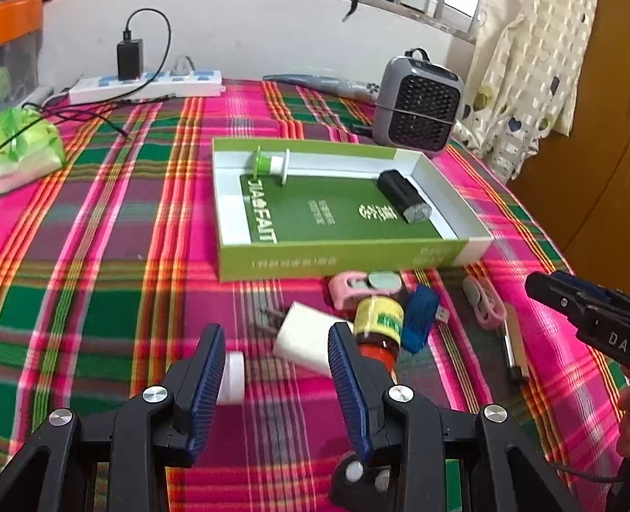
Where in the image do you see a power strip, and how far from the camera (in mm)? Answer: (150, 91), 400mm
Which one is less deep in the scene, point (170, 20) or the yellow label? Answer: The yellow label
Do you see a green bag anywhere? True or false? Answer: True
